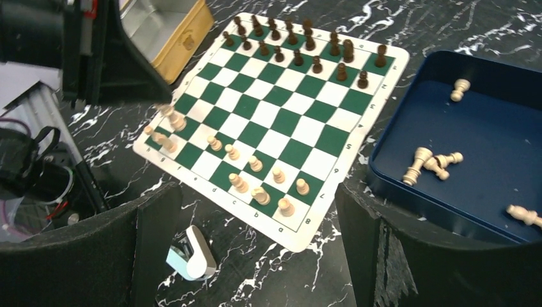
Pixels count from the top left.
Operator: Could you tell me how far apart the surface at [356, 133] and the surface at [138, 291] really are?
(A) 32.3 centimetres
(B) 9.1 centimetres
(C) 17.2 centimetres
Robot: A
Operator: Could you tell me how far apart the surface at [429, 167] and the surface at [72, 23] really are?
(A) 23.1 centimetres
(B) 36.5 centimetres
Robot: B
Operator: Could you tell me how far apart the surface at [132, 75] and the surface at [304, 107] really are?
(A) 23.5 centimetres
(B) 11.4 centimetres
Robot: A
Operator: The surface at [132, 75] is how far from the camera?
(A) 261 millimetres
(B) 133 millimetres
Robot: A
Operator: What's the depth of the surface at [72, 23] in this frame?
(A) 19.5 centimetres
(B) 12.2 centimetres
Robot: A
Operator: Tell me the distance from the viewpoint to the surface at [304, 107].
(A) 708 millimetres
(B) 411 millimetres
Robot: B
